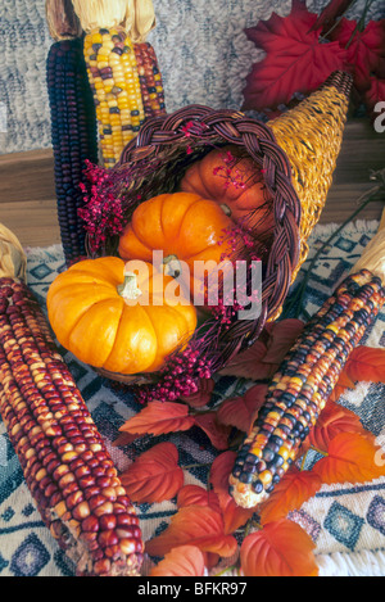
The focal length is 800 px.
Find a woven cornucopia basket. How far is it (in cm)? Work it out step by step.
Pixel: (284, 175)
Opposite edges: (163, 388), (335, 72)
Size in pixels = √((335 - 163)² + (388 - 72)²) = 360 px
Physical size ≈ 22.9 cm
Depth = focal length · physical size / size in pixels = 800 · 22.9 / 360 = 50.9 cm
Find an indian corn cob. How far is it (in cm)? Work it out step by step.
Pixel: (69, 136)
Opposite edges: (67, 41), (72, 259)
Size in pixels = √((72 - 67)² + (259 - 41)²) = 218 px
Physical size ≈ 15.6 cm
Depth = focal length · physical size / size in pixels = 800 · 15.6 / 218 = 57.2 cm
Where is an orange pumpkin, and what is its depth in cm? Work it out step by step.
Pixel: (118, 315)
Opposite edges: (48, 295), (191, 334)
Size in pixels = √((191 - 48)² + (334 - 295)²) = 148 px
Physical size ≈ 9.0 cm
Depth = focal length · physical size / size in pixels = 800 · 9.0 / 148 = 48.6 cm
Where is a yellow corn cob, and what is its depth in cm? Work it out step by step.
Pixel: (114, 90)
Opposite edges: (108, 30), (113, 166)
Size in pixels = √((113 - 108)² + (166 - 30)²) = 136 px
Physical size ≈ 9.3 cm
Depth = focal length · physical size / size in pixels = 800 · 9.3 / 136 = 54.7 cm
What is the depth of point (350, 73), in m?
0.686
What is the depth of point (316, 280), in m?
0.621
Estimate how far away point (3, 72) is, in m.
0.662
